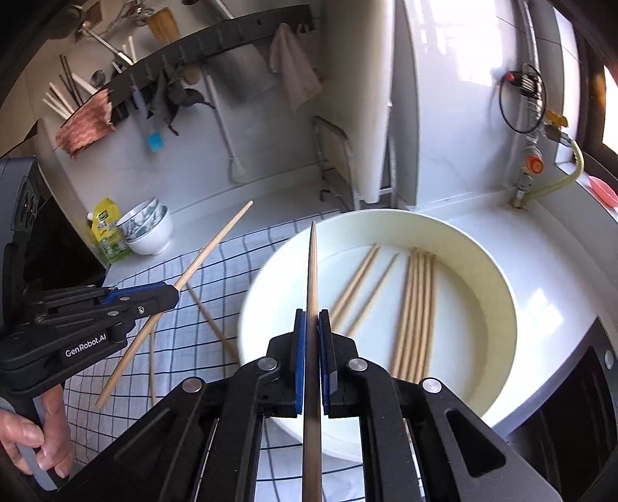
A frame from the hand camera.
For this image, determine the depth of the spot at pixel (494,212). I need it in m. Just the number. -> 0.376
Compute the depth of the spot at pixel (143,187) in camera coordinates. I need it in m. Just the number. -> 0.472
Estimate how far the spot at pixel (435,448) lies from the spot at pixel (410,402) in the physical scene. I need it in m. Just the number. -> 0.021
For the log: distance between the spot at pixel (367,264) and the spot at pixel (329,172)? I need it in m. Just the number. -> 0.310
